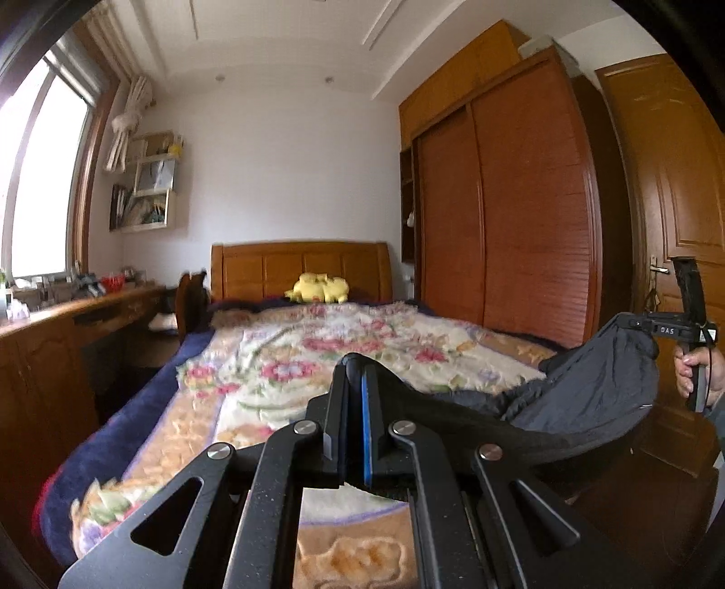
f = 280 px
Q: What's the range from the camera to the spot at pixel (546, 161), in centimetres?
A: 93.6 cm
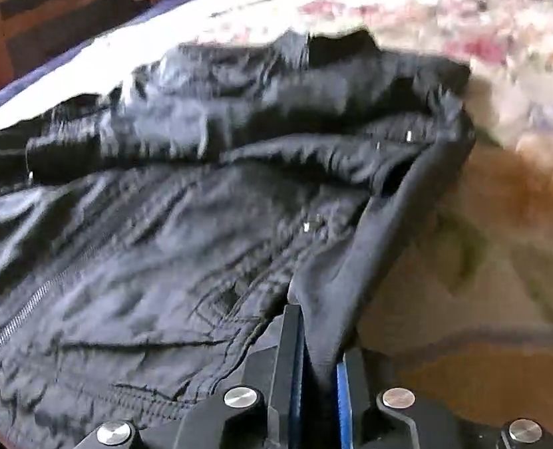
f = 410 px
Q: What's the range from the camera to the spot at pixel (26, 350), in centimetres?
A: 24.7 cm
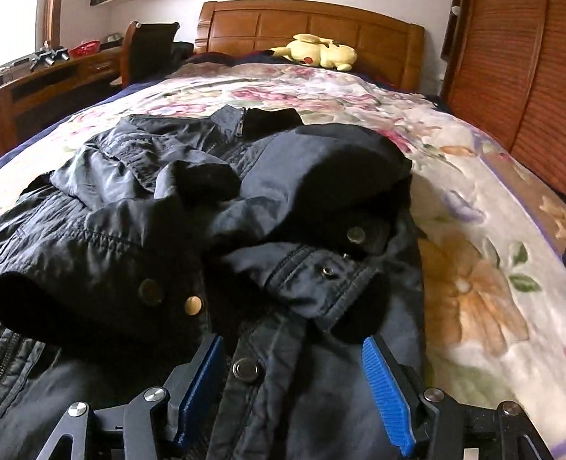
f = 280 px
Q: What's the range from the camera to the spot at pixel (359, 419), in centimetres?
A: 12.5 cm
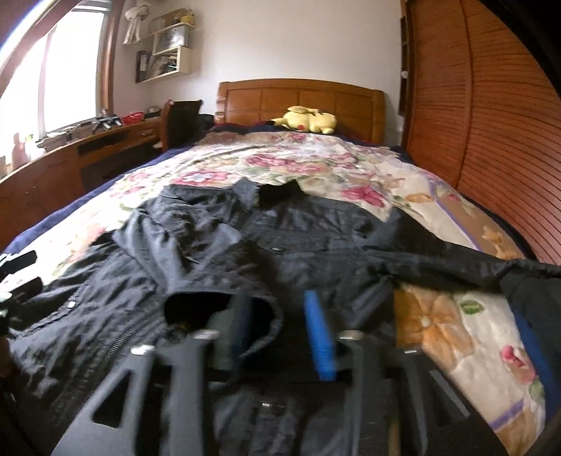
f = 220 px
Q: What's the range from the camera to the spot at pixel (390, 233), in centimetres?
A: 30.9 cm
